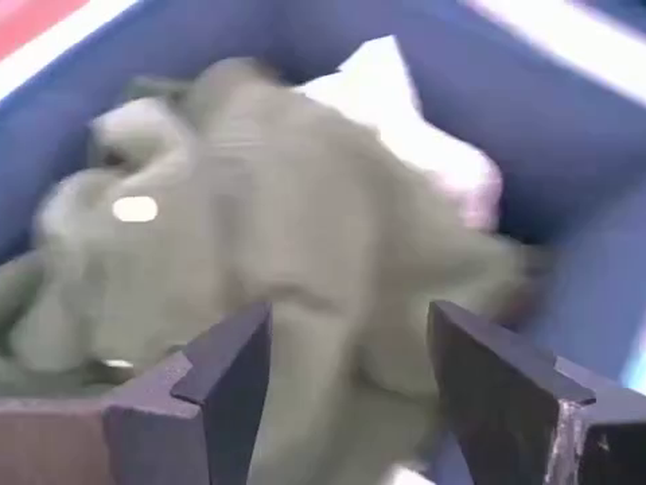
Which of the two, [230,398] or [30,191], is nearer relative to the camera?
[230,398]

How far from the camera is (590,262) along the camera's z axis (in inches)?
9.20

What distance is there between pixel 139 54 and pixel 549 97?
223 millimetres

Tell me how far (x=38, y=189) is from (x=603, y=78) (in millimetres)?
296

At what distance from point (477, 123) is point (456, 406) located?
212 millimetres

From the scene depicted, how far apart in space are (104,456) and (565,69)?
9.73 inches

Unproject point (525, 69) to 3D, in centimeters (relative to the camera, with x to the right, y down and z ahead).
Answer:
(10.2, -8.8, 22.6)

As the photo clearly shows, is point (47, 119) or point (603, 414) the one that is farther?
point (47, 119)

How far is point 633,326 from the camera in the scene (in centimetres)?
17.6

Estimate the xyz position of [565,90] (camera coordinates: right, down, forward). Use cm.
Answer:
(12.0, -7.5, 22.2)

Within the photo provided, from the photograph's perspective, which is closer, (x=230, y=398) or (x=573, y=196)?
(x=230, y=398)

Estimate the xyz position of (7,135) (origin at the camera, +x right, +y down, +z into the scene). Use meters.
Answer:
(-0.160, -0.055, 0.211)

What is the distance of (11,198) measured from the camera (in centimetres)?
22.4

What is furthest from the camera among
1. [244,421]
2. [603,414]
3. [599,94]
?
[599,94]

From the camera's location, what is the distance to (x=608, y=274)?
21.2 cm

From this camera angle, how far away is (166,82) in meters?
0.253

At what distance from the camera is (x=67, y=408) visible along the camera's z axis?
3.4 centimetres

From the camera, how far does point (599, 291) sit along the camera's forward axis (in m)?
0.211

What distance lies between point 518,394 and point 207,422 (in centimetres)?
4.7

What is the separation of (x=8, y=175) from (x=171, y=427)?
0.758ft

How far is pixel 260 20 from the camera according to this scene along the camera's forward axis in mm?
280

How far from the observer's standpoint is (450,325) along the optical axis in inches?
3.58

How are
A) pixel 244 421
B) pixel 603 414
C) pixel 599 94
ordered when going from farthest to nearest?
pixel 599 94, pixel 244 421, pixel 603 414
